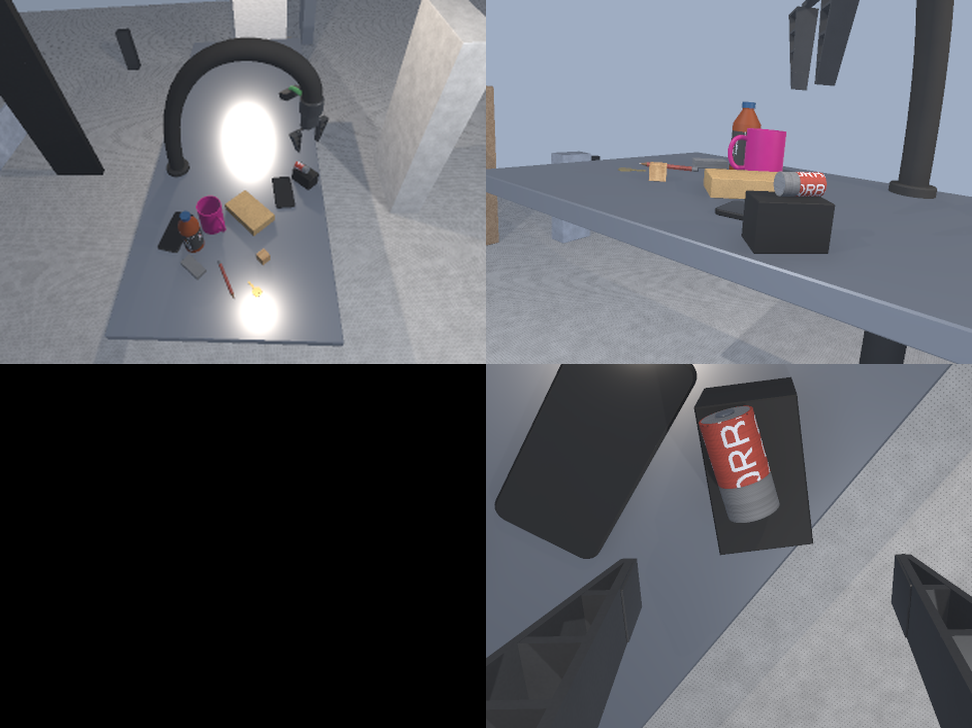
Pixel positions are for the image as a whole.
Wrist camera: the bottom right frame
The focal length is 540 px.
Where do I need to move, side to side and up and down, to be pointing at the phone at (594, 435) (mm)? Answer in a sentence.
98 mm to the left and 2 mm up should do it.
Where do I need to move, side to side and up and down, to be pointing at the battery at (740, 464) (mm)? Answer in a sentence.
11 mm to the left and 8 mm up should do it.
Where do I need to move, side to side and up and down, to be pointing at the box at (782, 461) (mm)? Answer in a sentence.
9 mm to the right and 1 mm up should do it.
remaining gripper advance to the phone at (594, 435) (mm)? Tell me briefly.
158 mm.
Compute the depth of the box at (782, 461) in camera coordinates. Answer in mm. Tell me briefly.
Approximately 272 mm.
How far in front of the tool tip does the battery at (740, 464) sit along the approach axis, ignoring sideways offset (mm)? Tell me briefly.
87 mm more.
